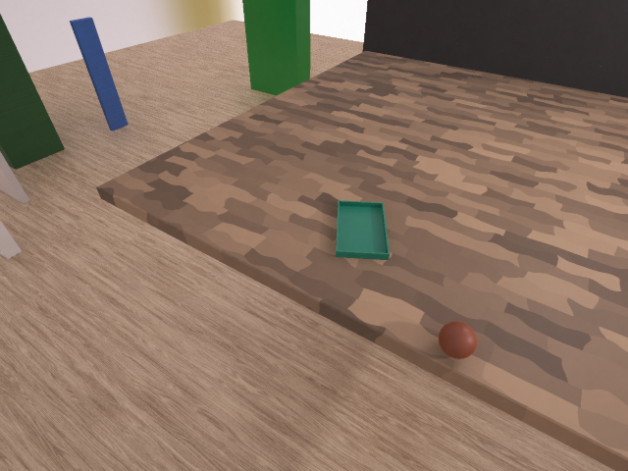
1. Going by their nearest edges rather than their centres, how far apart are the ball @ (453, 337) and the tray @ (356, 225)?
143 mm.
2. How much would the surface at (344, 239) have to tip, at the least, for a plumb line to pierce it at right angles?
0°.
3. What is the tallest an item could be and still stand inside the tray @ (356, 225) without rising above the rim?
10 mm.
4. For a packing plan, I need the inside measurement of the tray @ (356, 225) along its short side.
76 mm.
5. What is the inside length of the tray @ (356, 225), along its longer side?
128 mm.
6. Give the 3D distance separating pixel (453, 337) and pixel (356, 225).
260 mm.
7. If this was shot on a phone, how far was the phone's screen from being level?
49°.
